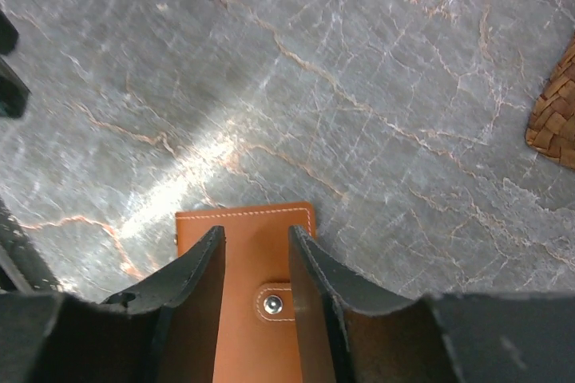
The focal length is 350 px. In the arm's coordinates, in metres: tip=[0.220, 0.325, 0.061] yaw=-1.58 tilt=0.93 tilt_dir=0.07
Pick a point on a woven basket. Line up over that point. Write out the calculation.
Woven basket: pixel (563, 131)
Where the gripper would land: (265, 227)
Gap right in the image ≈ 0.141 m
Gap up in the image ≈ 0.045 m
Image right, in the arm's axes = (cos(yaw), sin(yaw)) = (cos(-1.58), sin(-1.58)) = (-0.009, -1.000)
Image up, in the arm's axes = (-sin(yaw), cos(yaw)) = (1.000, -0.009)
Move = gap right · image right + gap up · image up = 0.141 · (-0.009, -1.000) + 0.045 · (1.000, -0.009) = (0.044, -0.141) m
New position = tip + move = (0.220, 0.325) + (0.044, -0.141) = (0.264, 0.184) m
Distance to move = √(0.044² + (-0.141)²) = 0.148 m
Lined up to begin with (within 0.02 m)? 0.148 ≥ 0.02, so no
